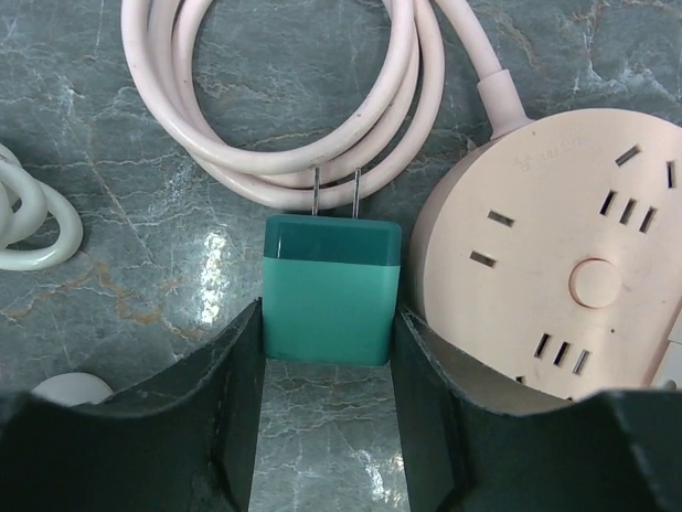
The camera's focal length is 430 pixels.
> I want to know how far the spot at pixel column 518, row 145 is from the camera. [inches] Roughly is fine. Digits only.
5
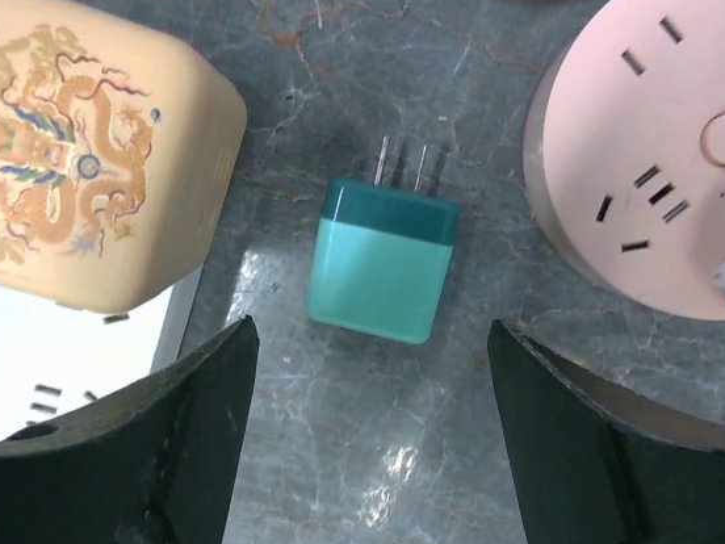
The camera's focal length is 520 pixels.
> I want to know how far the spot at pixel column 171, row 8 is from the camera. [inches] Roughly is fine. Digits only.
7
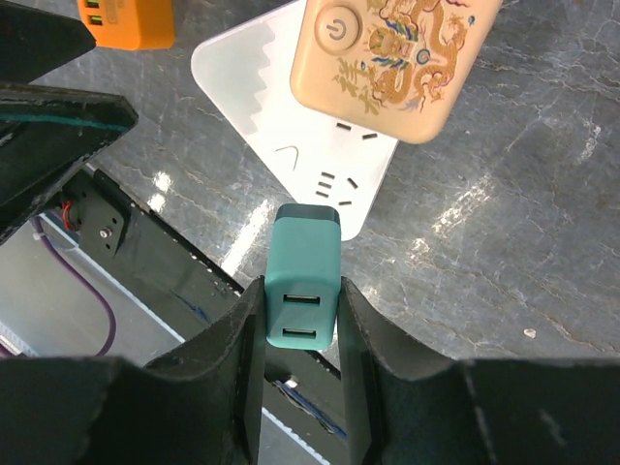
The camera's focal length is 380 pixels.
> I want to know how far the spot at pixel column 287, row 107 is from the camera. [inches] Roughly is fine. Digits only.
8
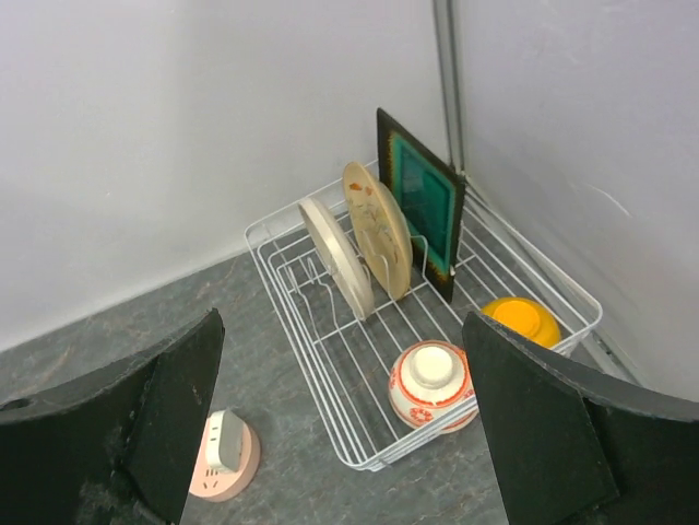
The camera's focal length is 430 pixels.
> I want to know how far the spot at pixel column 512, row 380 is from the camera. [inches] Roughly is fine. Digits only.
4
